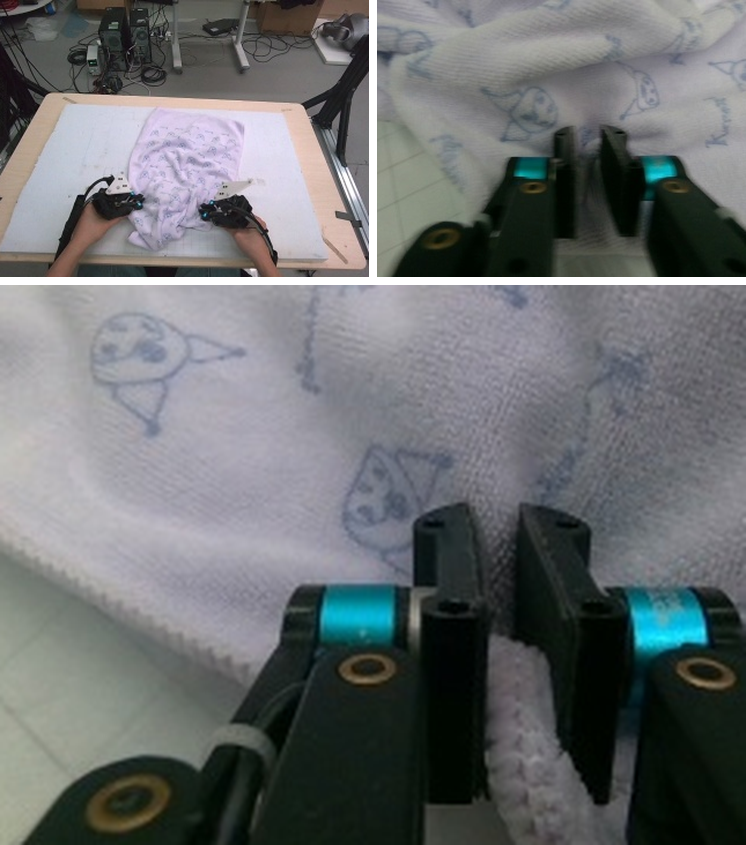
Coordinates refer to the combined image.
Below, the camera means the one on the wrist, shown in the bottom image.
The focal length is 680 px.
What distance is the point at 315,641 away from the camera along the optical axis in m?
0.082

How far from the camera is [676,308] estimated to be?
0.290ft

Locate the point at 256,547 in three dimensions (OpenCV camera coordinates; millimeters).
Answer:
(-17, -3, 101)

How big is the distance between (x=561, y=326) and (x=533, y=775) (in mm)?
64

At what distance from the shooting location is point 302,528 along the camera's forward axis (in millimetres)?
104

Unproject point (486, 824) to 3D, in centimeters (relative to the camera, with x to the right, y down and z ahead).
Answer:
(1.4, 3.2, 8.3)

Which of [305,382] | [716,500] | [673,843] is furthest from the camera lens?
[305,382]

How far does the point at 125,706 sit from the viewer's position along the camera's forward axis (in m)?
0.112

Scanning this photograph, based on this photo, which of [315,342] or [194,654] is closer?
[194,654]

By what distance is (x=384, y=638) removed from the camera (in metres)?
0.081

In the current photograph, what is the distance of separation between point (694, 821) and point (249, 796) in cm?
4.2

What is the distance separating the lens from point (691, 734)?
60mm

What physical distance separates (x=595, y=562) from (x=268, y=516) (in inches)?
1.98

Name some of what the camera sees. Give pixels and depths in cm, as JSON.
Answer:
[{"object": "towel", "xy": [237, 357], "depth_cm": 12.5}]

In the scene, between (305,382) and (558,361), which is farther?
(305,382)

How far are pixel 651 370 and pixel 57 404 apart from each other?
0.327 ft

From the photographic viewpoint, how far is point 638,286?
0.090 m

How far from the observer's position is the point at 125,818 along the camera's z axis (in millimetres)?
58
